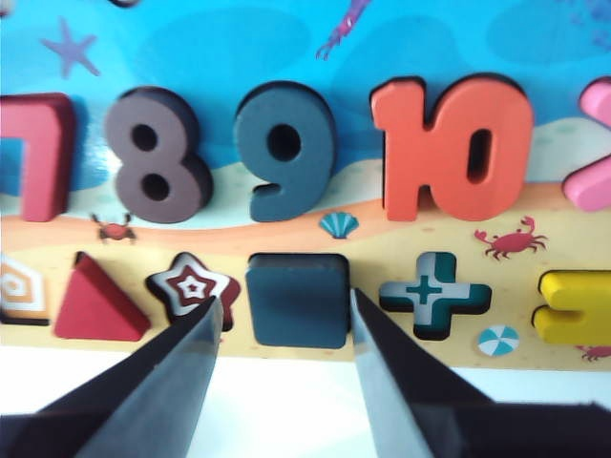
What's the length of the vector from the dark navy-grey square cube at pixel x=297, y=299 to point x=35, y=196?
=> 89 mm
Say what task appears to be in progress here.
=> The gripper seems to be picking up or placing a dark square block on a puzzle board of numbers and shapes.
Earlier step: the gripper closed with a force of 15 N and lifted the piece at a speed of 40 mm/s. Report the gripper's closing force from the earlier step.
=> The gripper closed with a force of 15 N.
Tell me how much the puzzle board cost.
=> I can't tell the board's price from a photo.
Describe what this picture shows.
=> A two-fingered gripper reaches over a beach-themed puzzle board with colourful number pieces such as 8, 9 and 10 above a row of shape blocks, including a red triangle, a star and a dark square.
Hey, which is nearer the camera, point x=392, y=52 or the dark navy-grey square cube at pixel x=297, y=299?
=> Point x=392, y=52
From this vantage point, how far off is point x=103, y=39?
=> 119 mm
